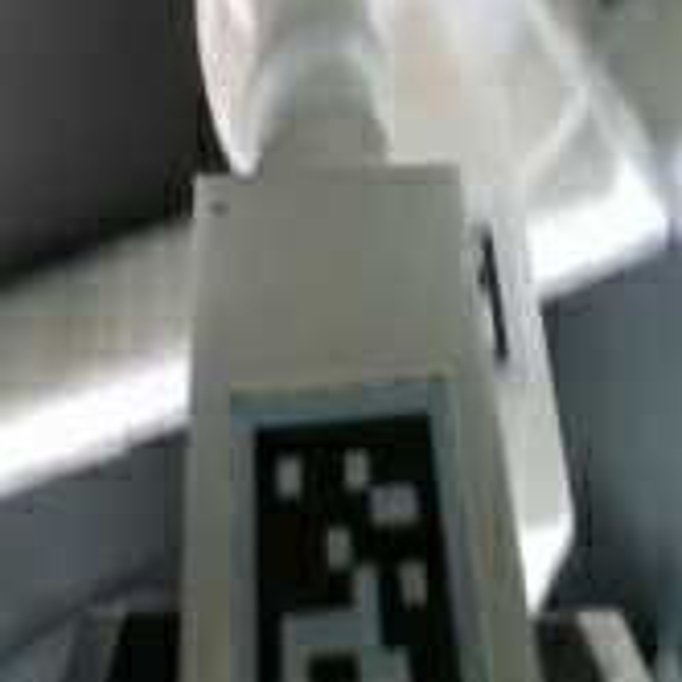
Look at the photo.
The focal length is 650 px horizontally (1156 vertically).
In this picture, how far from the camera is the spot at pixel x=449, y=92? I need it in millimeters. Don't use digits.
one hundred eighty-three millimetres

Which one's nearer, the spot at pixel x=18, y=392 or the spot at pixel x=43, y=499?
the spot at pixel x=18, y=392

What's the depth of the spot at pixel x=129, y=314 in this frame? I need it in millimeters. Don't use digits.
one hundred ninety-eight millimetres

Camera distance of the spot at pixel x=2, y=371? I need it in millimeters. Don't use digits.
one hundred ninety-seven millimetres

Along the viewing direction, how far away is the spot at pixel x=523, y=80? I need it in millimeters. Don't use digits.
one hundred seventy-eight millimetres

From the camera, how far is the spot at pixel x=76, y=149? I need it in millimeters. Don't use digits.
one hundred eighty-eight millimetres

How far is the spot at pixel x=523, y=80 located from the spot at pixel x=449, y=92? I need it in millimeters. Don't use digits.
twenty millimetres

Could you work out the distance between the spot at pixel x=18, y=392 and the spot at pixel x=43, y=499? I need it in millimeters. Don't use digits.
eighty-four millimetres

